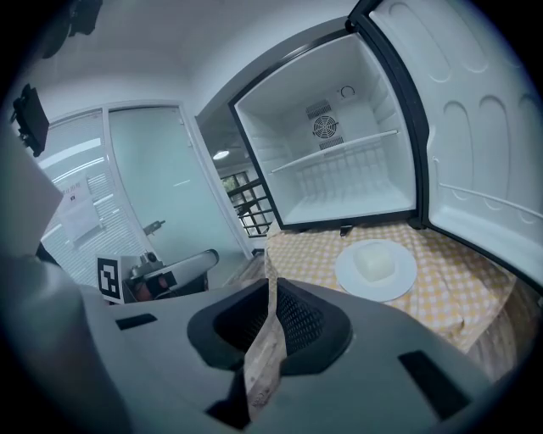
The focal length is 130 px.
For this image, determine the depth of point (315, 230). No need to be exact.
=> Looks like 401 millimeters.
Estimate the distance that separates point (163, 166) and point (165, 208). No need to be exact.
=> Roughly 442 millimeters.
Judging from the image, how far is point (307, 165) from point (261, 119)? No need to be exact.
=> My estimate is 249 millimeters.
